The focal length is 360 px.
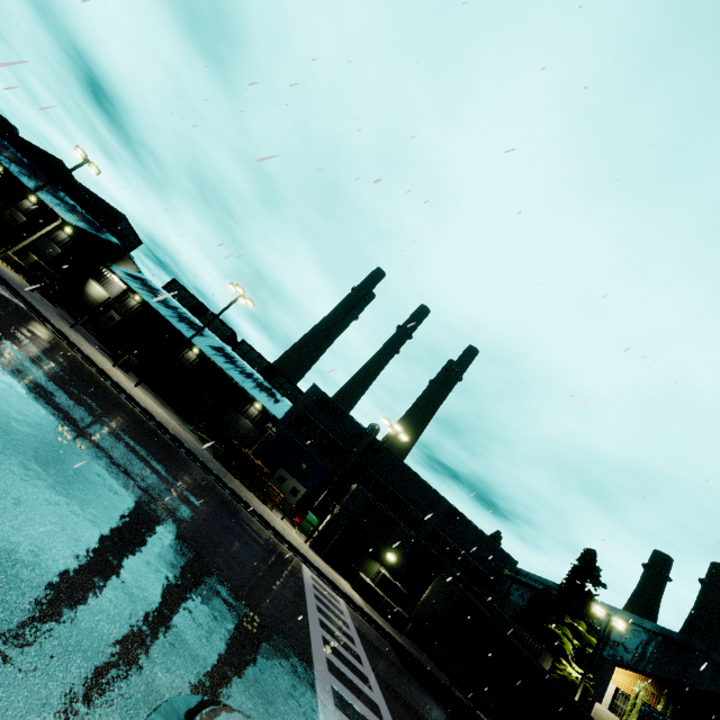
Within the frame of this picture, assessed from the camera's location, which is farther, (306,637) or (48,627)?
(306,637)

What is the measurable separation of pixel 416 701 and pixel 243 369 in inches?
1273

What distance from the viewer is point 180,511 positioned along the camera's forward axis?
10.6 meters

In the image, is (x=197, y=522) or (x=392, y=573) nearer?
(x=197, y=522)

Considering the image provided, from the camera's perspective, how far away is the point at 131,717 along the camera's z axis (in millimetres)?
3760

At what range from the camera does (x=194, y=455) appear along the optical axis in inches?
768

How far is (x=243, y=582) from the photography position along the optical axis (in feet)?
31.7

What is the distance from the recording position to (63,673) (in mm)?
3600

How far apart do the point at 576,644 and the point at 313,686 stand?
94.3 feet

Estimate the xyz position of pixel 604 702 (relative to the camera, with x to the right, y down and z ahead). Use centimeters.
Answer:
(1574, 2203, 2316)

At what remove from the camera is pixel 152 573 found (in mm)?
6492

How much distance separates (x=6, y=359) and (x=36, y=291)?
25321 mm

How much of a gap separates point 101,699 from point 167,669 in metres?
1.22

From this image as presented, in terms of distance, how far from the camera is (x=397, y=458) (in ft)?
111

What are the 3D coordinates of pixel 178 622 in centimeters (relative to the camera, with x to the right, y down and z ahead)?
(-294, 424, 582)

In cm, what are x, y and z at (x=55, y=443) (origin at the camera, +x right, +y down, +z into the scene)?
(-675, 186, 798)

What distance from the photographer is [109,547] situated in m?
6.14

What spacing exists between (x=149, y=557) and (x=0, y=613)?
11.5 feet

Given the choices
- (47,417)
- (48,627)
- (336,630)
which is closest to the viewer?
(48,627)

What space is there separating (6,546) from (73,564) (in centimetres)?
94

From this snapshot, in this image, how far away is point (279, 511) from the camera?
29.3m

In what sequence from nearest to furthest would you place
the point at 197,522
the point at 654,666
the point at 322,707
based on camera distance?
1. the point at 322,707
2. the point at 197,522
3. the point at 654,666

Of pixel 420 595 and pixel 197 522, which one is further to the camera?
pixel 420 595
